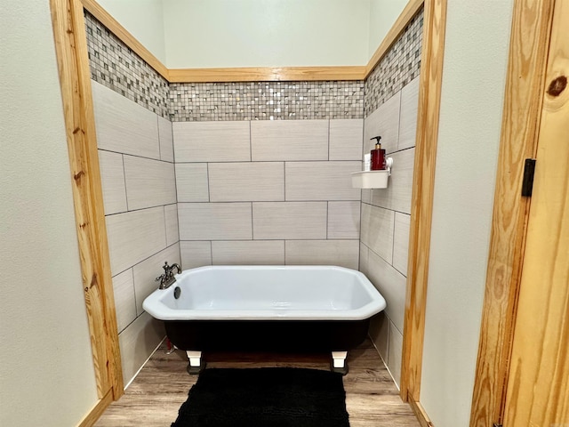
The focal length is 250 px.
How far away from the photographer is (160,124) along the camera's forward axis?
1872mm

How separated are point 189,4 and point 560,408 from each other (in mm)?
2903

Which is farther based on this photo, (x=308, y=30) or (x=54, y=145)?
(x=308, y=30)

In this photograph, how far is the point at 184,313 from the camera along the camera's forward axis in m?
1.38

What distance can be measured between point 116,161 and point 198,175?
0.75 m

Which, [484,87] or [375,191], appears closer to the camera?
[484,87]

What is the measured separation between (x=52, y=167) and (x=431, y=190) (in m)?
1.63

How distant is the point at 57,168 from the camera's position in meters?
1.06

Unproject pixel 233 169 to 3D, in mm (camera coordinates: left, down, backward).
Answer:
(432, -372, -2086)

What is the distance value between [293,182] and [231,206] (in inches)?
22.6

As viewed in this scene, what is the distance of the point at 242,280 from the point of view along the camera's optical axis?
2.08 m

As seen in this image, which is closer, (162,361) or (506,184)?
(506,184)

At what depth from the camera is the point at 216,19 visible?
1.95 metres

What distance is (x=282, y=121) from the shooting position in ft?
6.67

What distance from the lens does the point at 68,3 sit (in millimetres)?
1083

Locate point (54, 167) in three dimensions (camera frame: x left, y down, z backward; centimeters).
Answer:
(97, -19, -105)

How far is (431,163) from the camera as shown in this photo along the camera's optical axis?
1.09 metres

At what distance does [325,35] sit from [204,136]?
1258mm

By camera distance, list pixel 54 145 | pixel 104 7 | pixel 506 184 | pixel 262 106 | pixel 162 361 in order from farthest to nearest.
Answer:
1. pixel 262 106
2. pixel 162 361
3. pixel 104 7
4. pixel 54 145
5. pixel 506 184

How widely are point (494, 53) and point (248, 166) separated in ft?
5.33

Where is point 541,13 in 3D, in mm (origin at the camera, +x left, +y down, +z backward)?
(-649, -503, -623)

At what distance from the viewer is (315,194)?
211cm

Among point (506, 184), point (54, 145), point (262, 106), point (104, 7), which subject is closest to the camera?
point (506, 184)
